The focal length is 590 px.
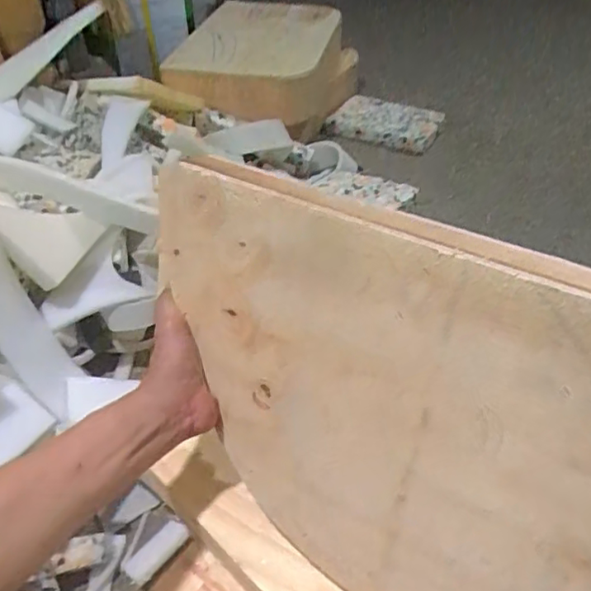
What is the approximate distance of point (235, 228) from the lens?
444 millimetres

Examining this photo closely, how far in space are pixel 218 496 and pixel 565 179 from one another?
1108 millimetres

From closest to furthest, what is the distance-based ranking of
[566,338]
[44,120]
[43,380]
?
[566,338] < [43,380] < [44,120]

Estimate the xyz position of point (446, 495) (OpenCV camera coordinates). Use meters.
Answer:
(0.100, 0.132, 0.393)

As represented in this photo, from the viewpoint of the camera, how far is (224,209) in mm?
456

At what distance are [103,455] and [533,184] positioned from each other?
1.19 m

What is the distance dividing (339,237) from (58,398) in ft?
1.89

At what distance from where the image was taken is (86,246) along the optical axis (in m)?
0.83

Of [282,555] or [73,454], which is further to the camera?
[282,555]

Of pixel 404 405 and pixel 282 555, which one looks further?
pixel 282 555

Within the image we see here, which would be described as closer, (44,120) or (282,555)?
(282,555)

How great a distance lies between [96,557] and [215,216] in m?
0.42

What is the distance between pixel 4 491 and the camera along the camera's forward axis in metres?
0.38

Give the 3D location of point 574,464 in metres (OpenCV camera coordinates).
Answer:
(0.158, 0.096, 0.336)

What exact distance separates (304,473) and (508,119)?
3.956 ft

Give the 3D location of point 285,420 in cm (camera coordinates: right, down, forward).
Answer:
(-0.8, 9.9, 46.9)

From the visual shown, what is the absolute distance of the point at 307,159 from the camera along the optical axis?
4.204 ft

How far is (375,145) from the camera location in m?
1.40

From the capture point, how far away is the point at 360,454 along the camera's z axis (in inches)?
16.85

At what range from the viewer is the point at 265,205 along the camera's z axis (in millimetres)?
421

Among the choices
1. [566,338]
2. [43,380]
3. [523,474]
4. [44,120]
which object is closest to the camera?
[566,338]

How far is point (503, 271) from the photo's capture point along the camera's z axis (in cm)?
33.0

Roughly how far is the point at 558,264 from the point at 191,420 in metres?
0.30
